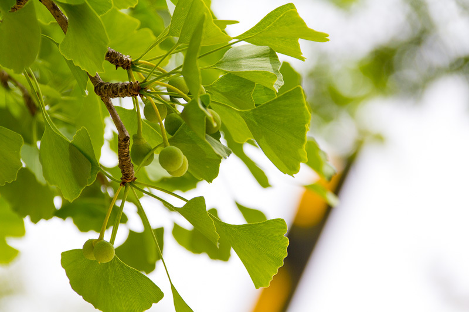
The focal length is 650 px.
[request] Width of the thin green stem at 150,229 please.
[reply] Roughly 0.2 cm.
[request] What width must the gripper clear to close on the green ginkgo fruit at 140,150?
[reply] Roughly 1.5 cm.
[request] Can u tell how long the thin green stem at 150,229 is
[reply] Roughly 8.4 cm.
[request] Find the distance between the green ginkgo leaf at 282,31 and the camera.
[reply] Roughly 42.2 cm.
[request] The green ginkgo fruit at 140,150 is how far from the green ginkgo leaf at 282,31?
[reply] Roughly 12.3 cm.
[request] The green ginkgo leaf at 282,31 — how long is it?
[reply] Roughly 6.2 cm.
